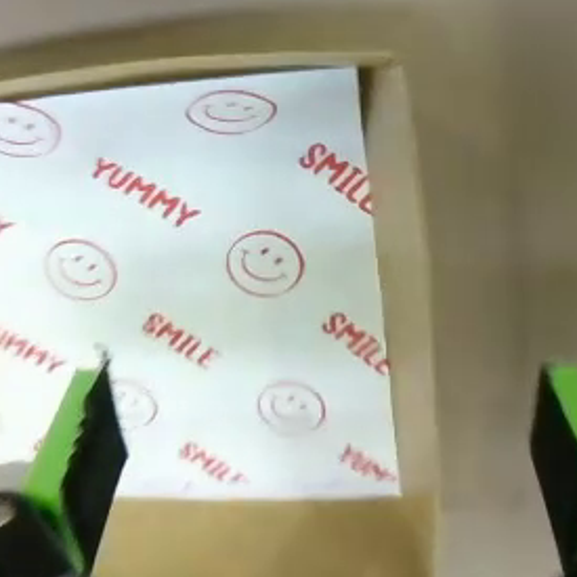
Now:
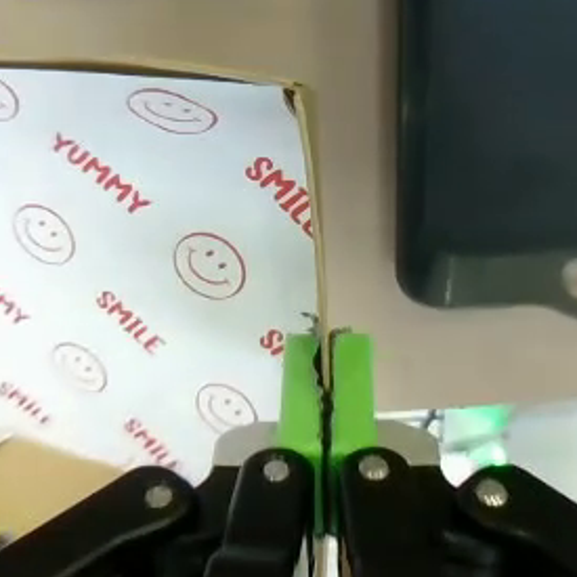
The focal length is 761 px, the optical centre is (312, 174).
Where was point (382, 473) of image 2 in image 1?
on the gripper
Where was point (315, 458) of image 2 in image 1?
on the gripper
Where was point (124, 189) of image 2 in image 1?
moved
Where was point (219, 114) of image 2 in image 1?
moved
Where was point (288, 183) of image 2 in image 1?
moved
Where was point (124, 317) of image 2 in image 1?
moved
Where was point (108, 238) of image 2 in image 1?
moved
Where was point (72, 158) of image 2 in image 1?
moved
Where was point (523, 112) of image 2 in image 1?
out of view
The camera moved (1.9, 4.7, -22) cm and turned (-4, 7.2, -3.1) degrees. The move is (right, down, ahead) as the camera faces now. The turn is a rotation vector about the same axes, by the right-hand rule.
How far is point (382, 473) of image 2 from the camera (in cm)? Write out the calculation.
In image 1: it moves with the camera, so can't triangulate
Depth ≈ 10.7 cm
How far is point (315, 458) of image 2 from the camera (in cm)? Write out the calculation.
In image 1: it moves with the camera, so can't triangulate
Depth ≈ 11.8 cm
